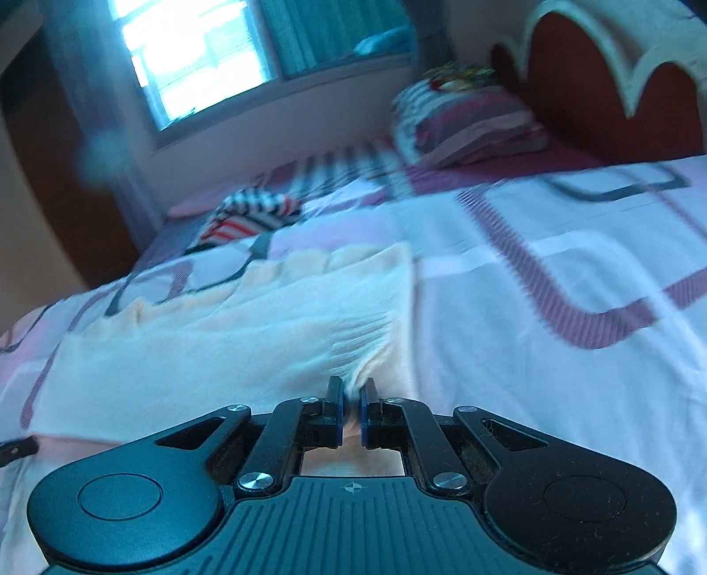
> Judge whether the headboard @ (596, 87) lies more than 200 centimetres away from the camera.
no
> Which is the more distant of the point at (323, 159) and the point at (466, 278)?
the point at (323, 159)
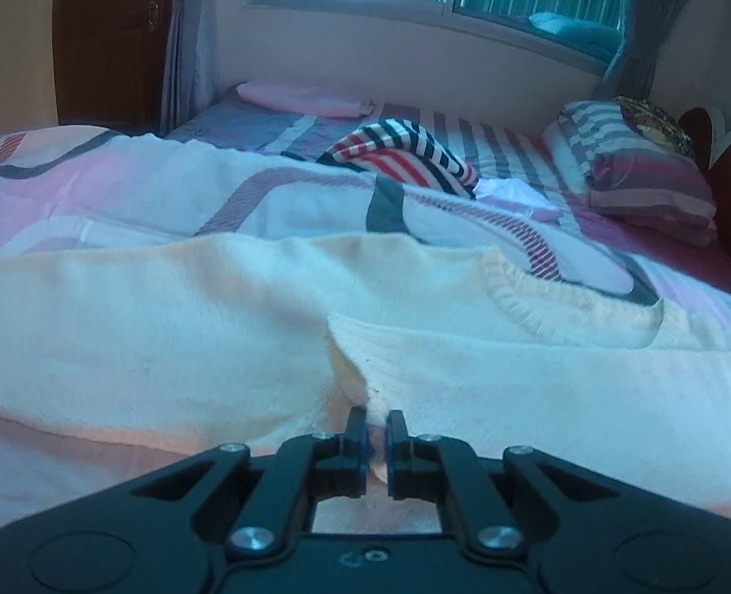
> Judge whether the cream knitted sweater @ (163, 320) lies more than 30 centimetres away from the camera.
no
> Which is the more distant of the patterned bedspread @ (163, 202) and the folded pink cloth @ (304, 98)?
the folded pink cloth
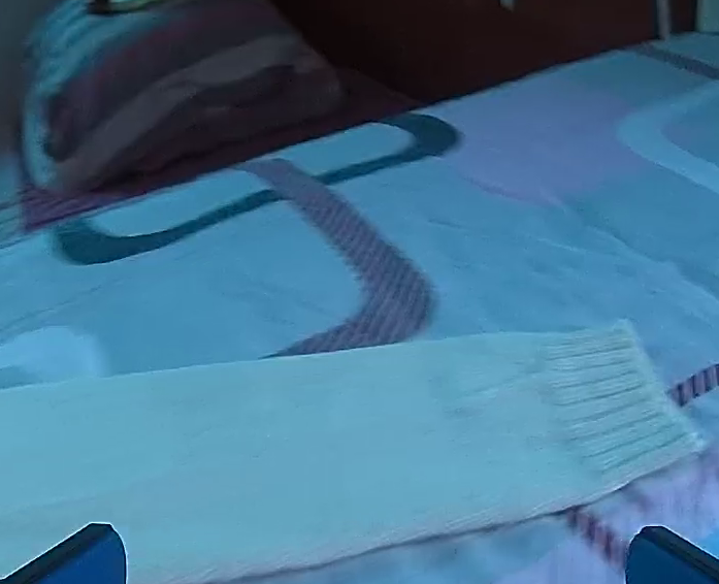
> Judge whether the point at (91, 295) lies more than 20 centimetres away from the camera.
yes
> Which is the more distant of the point at (51, 322) and the point at (191, 140)?
the point at (191, 140)
